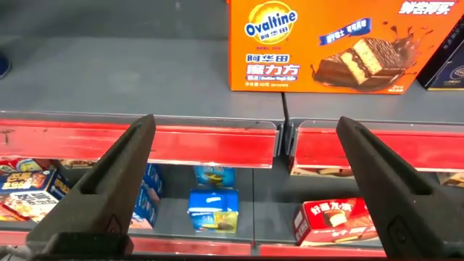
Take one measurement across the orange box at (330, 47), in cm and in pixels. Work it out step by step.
Real span ≈ 18.2 cm
Opposite edges: (230, 47), (438, 47)
Span in pixels = 438 − 230 = 208 px
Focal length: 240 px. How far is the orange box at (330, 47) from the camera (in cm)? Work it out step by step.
Distance = focal length × real span ÷ span in pixels = 240 × 18.2 ÷ 208 = 21.0 cm
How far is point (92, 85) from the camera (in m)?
0.260
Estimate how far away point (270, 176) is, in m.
0.648
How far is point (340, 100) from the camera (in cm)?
24.4
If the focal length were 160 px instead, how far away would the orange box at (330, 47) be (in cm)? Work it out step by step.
Distance = focal length × real span ÷ span in pixels = 160 × 18.2 ÷ 208 = 14.0 cm
